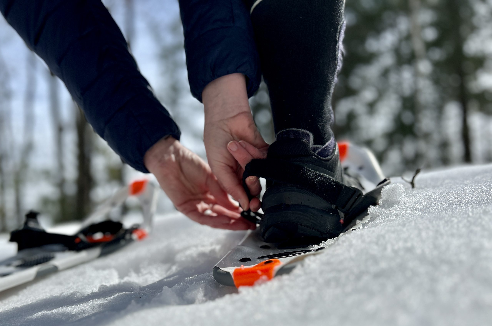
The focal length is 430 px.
[request] What is the Euclidean distance between the black sneaker @ <298, 200> and the snowshoe @ <301, 207>? Use inches. Number only.
[reply] 0.3
[request] Camera distance of the black sneaker? Use inches. Number only.
[reply] 19.1
[request] what is distance of the snowshoe @ <301, 207> to the camera
Use inches. Number only.
[reply] 19.1
[request] How far away does the spot at <281, 123> sit from the point where this was shot? Use inches. Number only.
[reply] 20.6
[request] Compare the depth of the spot at <305, 212> and the spot at <91, 28>. Which is farther?
[reply] spot at <91, 28>
[request] Tell me how far it is between the spot at <91, 28> and the spot at <305, 212>. Use inches. Number only.
[reply] 15.3
[request] Can you estimate how far the spot at <309, 89> is from the spot at <281, 123>? Use inches. Number only.
[reply] 2.1
[request] distance from camera to the spot at <309, 89>? Use inches. Number only.
[reply] 19.9
